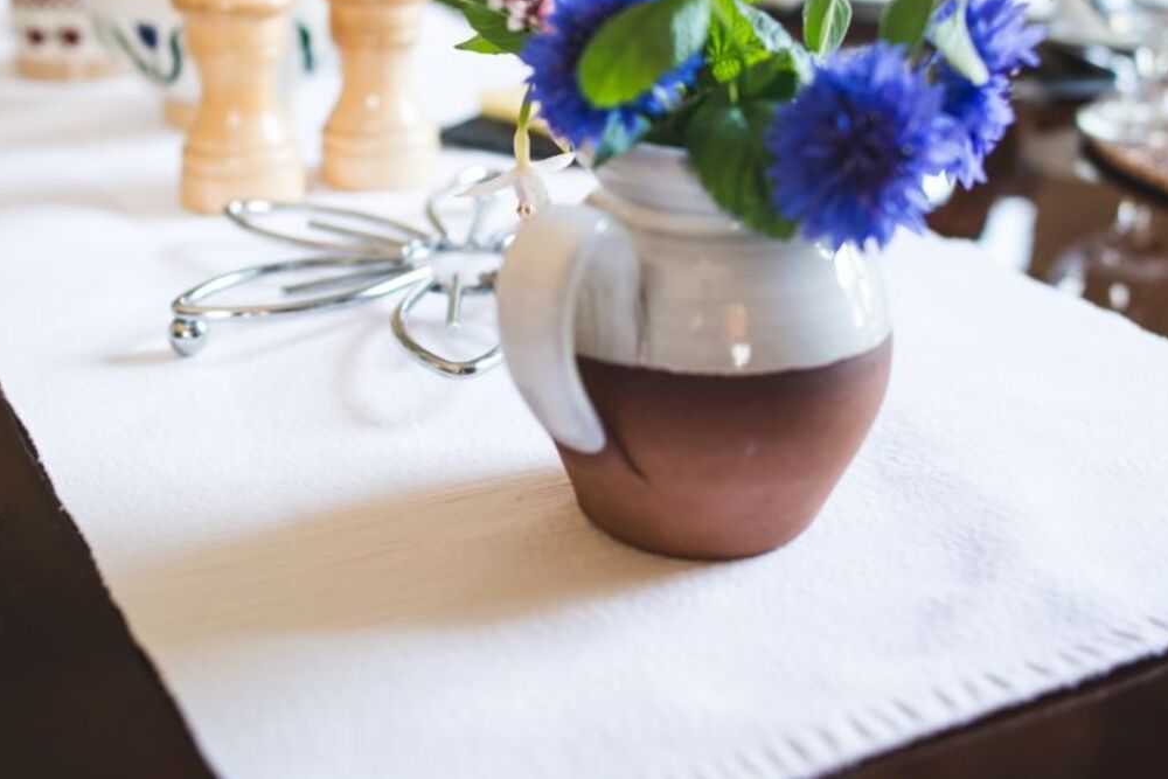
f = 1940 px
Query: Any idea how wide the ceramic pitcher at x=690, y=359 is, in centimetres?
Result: 9.9cm
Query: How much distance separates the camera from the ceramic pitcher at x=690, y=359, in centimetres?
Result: 47.6cm
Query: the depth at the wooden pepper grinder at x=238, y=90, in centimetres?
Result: 79.5cm
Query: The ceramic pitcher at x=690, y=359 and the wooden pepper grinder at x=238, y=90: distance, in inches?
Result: 14.4in
